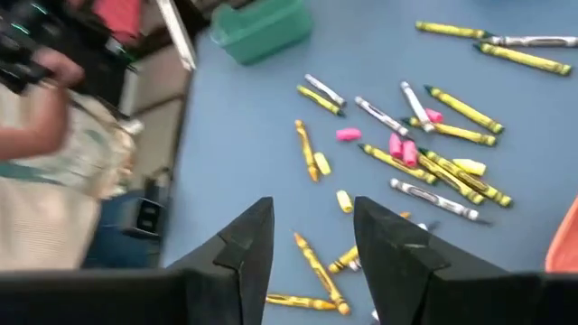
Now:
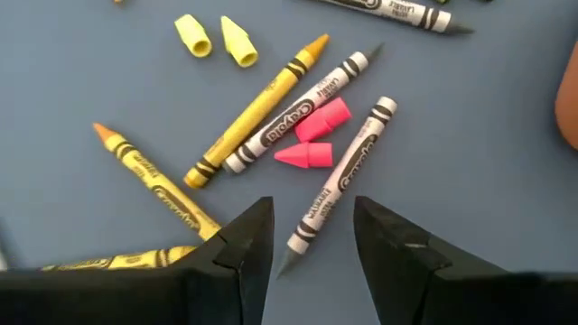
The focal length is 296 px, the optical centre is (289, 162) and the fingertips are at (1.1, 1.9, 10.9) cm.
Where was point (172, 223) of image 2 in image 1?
[320, 288]
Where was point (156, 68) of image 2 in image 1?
[325, 213]
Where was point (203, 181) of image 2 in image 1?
[337, 270]
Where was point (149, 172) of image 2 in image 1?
[314, 261]
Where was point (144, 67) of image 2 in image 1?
[320, 212]
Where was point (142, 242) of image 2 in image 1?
[304, 293]
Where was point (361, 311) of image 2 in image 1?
out of view
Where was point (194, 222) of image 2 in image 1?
[329, 289]
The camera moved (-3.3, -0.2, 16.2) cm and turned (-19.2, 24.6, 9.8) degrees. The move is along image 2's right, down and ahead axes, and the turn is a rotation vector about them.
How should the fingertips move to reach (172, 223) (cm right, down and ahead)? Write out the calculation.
Match in image 1: (320, 288)
Lens distortion: small
Corrected for the turn = (320, 288) rotated by (19.2, -24.6, -9.8) degrees = (204, 188)
Parallax in y = 188 - 223 = -35 px
Pixels from centre = 188 - 162 = 26 px
Depth = (focal length * move down - pixels from centre * move ahead) / parallax = (296 * (-0.2) - 26 * 16.2) / (-35) = (-59.2 - 421.2) / (-35) = -480.4 / (-35) = 13.7 cm
Right of the camera = (x - centre x) * depth / focal length = (172 - 289) * 13.7 / 296 = -5.4 cm
Down from the camera = (y - centre y) * depth / focal length = (223 - 162) * 13.7 / 296 = 2.8 cm
Offset = (right, down, depth) - fingertips = (-5.4, 2.8, 13.7) - (1.1, 1.9, 10.9) = (-6.5, 0.9, 2.8) cm
Between the fingers? no
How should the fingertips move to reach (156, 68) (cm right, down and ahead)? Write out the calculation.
Match in image 1: (325, 213)
Lens distortion: small
Corrected for the turn = (325, 213) rotated by (19.2, -24.6, -9.8) degrees = (194, 116)
Parallax in y = 116 - 68 = 48 px
Pixels from centre = 116 - 162 = -46 px
Depth = (focal length * move down - pixels from centre * move ahead) / parallax = (296 * (-0.2) - (-46) * 16.2) / 48 = (-59.2 - (-745.2)) / 48 = 686 / 48 = 14.3 cm
Right of the camera = (x - centre x) * depth / focal length = (156 - 289) * 14.3 / 296 = -6.4 cm
Down from the camera = (y - centre y) * depth / focal length = (68 - 162) * 14.3 / 296 = -4.5 cm
Offset = (right, down, depth) - fingertips = (-6.4, -4.5, 14.3) - (1.1, 1.9, 10.9) = (-7.5, -6.4, 3.4) cm
Between the fingers? no
